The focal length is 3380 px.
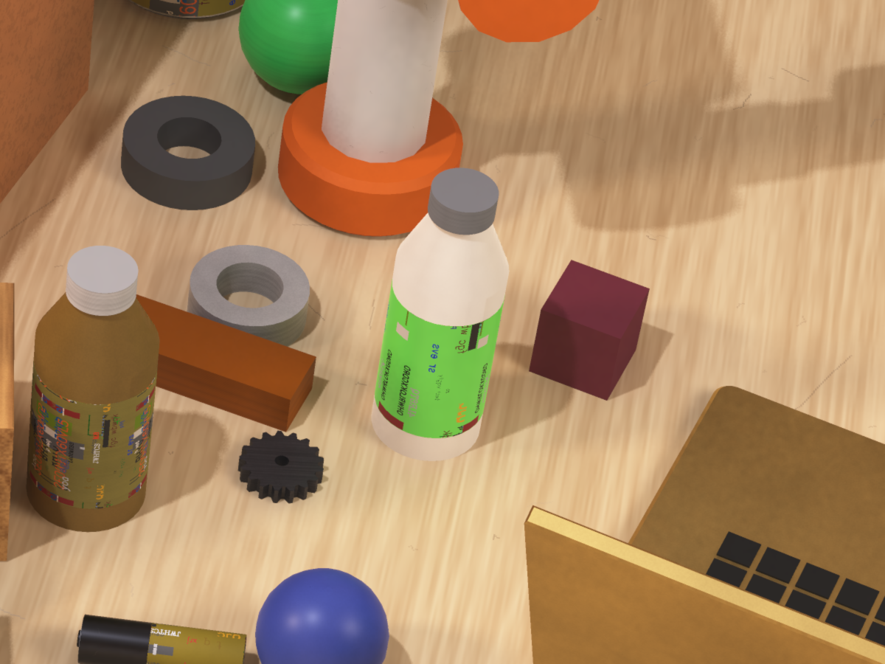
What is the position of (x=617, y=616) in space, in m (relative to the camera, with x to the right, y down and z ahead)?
(0.068, 0.110, 1.305)

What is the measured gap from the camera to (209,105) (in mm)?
1699

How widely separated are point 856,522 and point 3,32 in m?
0.456

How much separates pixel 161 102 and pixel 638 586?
523 mm

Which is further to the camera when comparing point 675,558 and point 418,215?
point 418,215

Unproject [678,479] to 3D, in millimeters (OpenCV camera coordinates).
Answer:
(108, 68, 1554)

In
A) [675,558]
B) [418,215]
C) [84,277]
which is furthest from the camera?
[418,215]

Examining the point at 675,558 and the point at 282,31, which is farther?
the point at 282,31

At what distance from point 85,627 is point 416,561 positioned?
0.533ft

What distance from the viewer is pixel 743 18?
183.9cm

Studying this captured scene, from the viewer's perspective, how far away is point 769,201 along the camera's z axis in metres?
1.728

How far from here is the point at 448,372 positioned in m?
1.522

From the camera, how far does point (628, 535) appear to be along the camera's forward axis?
5.056 ft

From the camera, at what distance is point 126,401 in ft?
4.764

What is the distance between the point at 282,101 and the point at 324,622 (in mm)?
409

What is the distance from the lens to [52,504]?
4.901ft

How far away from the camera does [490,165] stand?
5.647 ft

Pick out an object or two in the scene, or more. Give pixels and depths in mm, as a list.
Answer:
- block (588,330): 1582 mm
